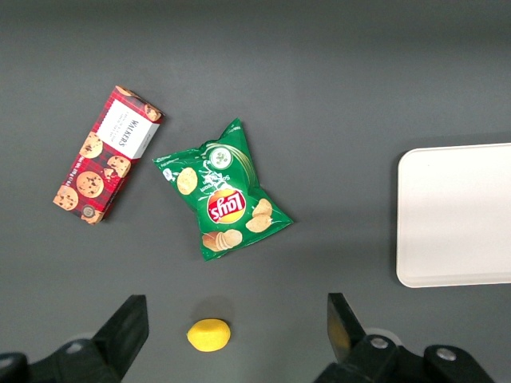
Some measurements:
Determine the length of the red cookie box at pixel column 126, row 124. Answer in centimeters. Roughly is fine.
It's about 22 cm long.
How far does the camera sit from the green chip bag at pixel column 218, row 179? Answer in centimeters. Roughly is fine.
The depth is 50 cm.
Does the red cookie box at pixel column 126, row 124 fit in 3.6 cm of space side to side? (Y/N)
N
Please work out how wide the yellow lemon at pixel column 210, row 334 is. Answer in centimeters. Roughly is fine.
My estimate is 8 cm.
